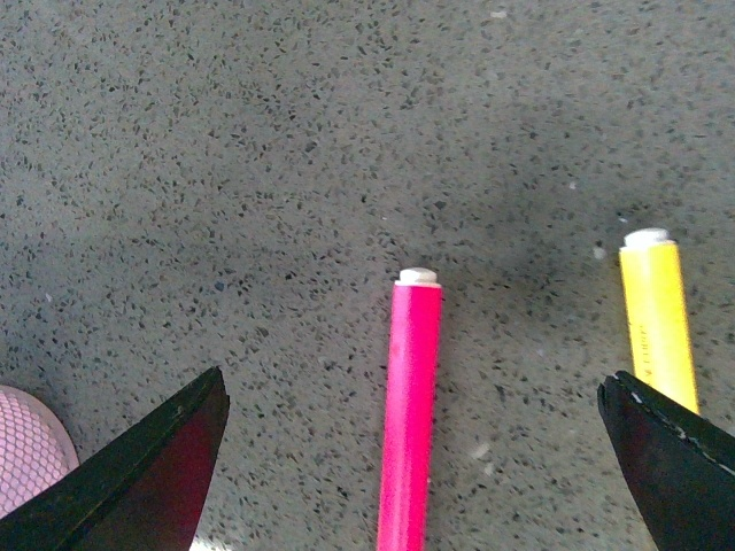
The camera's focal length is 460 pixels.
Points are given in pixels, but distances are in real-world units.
Prompt: how far apart the spot at (641, 362) and the spot at (662, 528)
Round it.
Response: The spot at (641, 362) and the spot at (662, 528) are 7 centimetres apart.

Prompt: quick q: the spot at (641, 362) farther from cam than the spot at (69, 301)? (yes/no)
Response: no

Prompt: i need the depth for the spot at (215, 235)
Round it.
Response: The distance from the camera to the spot at (215, 235) comes out to 17 centimetres.

Prompt: what depth is the spot at (513, 269) at
Round it.
Response: Seen from the camera, the spot at (513, 269) lies at a depth of 15 centimetres.

Prompt: From the camera's point of view, is the spot at (662, 528) more than 6 centimetres away? (yes/no)
Response: yes

